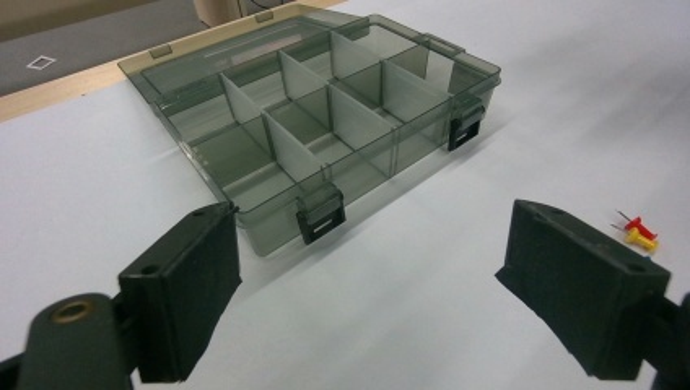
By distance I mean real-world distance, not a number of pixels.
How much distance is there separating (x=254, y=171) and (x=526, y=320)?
0.178 m

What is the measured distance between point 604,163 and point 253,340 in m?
0.245

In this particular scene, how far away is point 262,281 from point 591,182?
211mm

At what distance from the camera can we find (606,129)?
0.849ft

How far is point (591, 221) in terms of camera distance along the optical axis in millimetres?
203

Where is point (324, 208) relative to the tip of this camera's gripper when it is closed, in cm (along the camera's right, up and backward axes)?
(-2.0, 0.1, -7.0)

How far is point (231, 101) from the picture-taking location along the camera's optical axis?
0.833 feet

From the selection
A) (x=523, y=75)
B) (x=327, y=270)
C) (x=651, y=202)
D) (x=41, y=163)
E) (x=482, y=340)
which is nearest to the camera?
(x=482, y=340)

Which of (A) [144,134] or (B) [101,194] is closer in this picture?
(B) [101,194]

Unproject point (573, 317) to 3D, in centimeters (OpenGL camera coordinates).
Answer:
(4.2, -2.3, -6.5)

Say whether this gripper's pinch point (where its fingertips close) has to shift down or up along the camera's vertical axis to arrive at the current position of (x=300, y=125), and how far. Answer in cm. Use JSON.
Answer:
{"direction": "up", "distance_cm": 5.4}

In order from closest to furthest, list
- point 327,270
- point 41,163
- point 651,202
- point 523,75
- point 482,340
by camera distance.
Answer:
point 482,340 < point 327,270 < point 651,202 < point 41,163 < point 523,75

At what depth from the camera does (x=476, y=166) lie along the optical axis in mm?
235

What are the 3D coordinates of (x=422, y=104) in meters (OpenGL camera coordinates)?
(0.053, 0.062, -0.240)

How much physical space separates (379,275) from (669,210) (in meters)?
0.179

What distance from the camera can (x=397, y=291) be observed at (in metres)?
0.179

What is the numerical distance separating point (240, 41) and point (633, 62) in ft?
1.239

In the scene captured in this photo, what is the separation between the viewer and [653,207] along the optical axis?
8.25 inches

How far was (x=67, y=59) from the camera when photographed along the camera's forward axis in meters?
1.755

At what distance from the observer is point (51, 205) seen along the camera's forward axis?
0.225 metres

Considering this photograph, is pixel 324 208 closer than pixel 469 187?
Yes

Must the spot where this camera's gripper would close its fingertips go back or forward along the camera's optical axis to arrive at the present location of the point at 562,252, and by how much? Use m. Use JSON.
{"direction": "back", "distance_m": 0.047}

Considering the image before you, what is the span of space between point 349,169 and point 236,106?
11.1cm

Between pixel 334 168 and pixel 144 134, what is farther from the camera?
pixel 144 134

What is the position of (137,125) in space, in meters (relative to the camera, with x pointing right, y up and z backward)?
(-0.164, 0.055, -0.278)

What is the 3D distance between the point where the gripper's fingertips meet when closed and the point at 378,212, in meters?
0.100

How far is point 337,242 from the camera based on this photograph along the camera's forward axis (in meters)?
0.199
